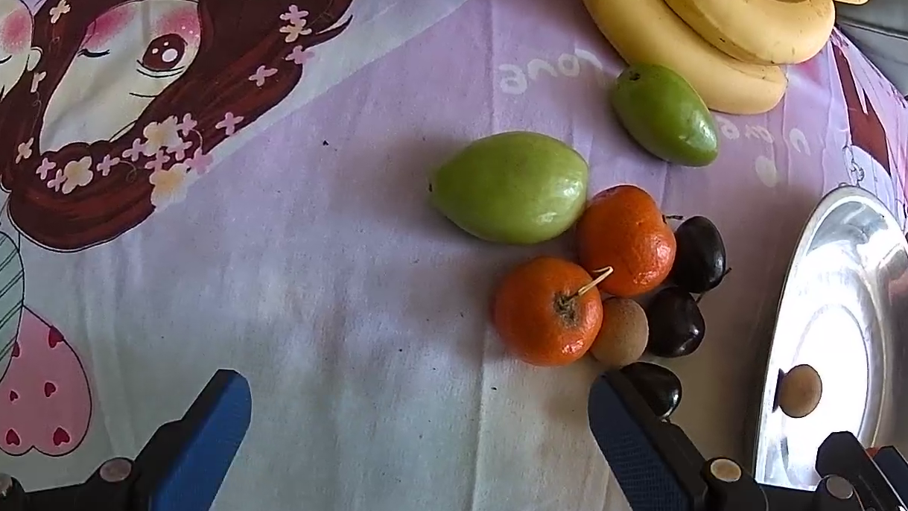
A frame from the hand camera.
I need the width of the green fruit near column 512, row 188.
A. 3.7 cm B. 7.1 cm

A.

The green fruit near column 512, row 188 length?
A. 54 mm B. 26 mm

A.

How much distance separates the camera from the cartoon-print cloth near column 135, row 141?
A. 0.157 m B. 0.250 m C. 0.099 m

A.

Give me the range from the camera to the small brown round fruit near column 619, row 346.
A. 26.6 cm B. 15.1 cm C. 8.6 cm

B.

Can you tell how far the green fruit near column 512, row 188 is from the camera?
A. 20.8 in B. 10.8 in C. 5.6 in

C.

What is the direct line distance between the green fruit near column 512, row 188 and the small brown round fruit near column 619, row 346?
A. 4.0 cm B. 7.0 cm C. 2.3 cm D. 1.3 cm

B.

